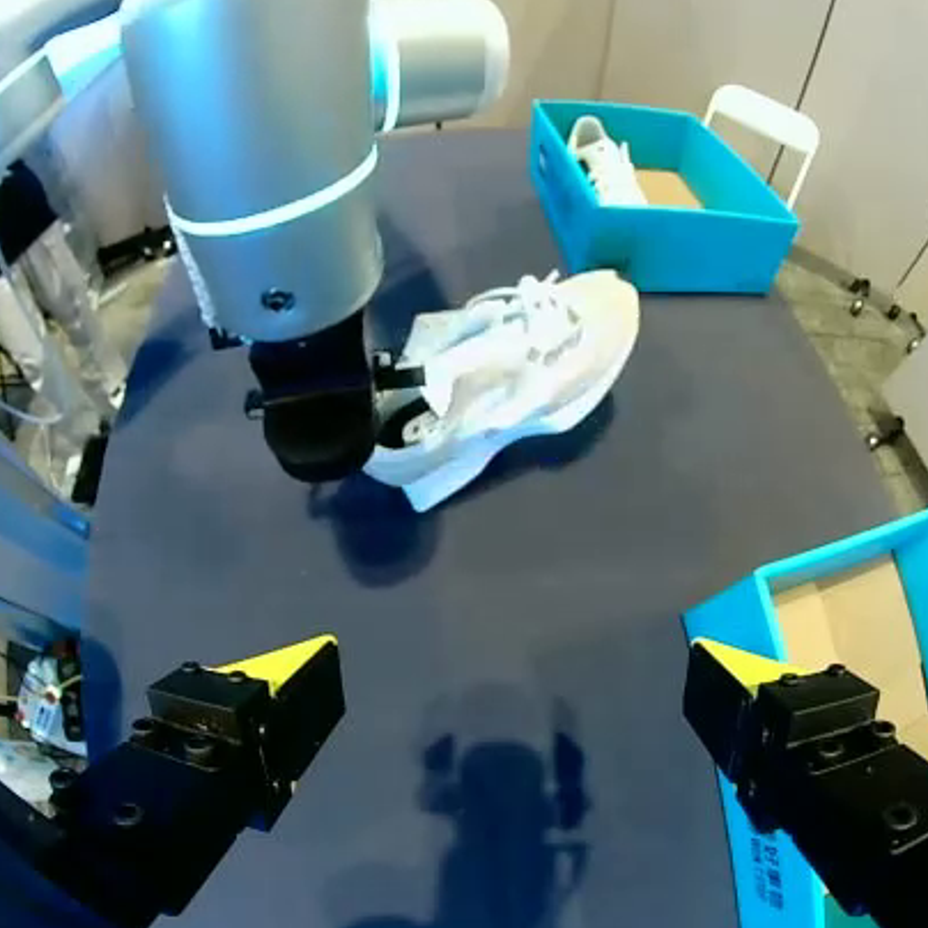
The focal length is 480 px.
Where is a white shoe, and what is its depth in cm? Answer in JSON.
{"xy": [527, 366], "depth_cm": 37.8}
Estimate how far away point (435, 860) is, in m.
0.31
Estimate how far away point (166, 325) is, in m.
0.56
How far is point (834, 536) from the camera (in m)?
0.46
